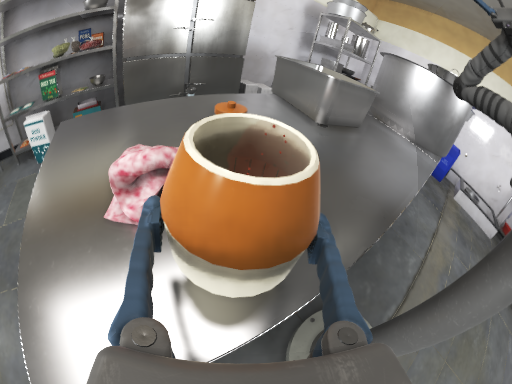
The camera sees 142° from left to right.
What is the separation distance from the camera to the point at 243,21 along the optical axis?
1634mm

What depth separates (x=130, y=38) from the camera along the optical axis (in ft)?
3.936

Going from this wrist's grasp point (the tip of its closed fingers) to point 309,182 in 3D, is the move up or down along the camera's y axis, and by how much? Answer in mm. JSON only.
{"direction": "up", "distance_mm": 30}

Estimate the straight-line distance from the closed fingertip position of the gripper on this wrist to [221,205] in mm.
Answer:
84

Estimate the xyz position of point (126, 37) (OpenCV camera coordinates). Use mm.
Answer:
(-1112, -1326, 1171)

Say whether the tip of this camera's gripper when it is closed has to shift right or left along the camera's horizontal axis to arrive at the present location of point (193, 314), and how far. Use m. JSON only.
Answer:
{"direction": "left", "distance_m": 0.042}

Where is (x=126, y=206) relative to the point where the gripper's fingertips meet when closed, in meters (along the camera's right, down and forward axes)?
(-0.139, -0.008, 0.039)

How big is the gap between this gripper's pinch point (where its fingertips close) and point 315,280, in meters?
0.119

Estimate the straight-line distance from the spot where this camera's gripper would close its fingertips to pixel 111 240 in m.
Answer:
0.157

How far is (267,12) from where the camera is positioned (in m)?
2.126

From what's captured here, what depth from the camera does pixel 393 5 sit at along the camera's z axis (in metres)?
2.823

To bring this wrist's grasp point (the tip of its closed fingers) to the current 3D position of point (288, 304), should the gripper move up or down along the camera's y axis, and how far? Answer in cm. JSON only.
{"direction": "down", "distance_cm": 9.0}

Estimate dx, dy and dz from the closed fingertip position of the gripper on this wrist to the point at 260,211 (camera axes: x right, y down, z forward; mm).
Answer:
(18, -16, -80)

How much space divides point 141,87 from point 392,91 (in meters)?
1.998

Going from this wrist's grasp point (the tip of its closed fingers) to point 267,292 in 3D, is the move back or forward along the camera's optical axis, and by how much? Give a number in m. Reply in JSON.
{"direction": "forward", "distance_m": 0.020}

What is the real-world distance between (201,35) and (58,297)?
7.142 feet

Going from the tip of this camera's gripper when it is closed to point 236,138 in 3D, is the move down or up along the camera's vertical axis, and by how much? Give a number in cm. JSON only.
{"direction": "up", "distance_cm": 6.9}

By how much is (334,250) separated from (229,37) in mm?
2288

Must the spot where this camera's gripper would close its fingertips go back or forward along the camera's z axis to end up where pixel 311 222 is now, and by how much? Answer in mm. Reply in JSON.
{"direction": "back", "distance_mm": 56}

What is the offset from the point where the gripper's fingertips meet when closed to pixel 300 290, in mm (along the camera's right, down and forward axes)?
(64, 81, 27)
